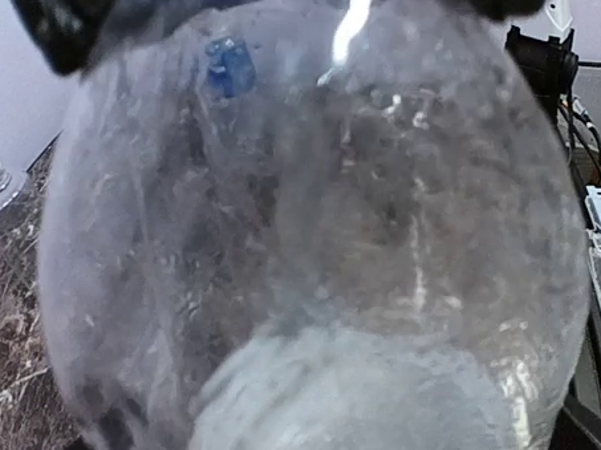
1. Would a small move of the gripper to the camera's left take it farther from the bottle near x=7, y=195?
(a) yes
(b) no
(b)
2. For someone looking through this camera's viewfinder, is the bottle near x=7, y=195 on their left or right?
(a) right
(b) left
(b)
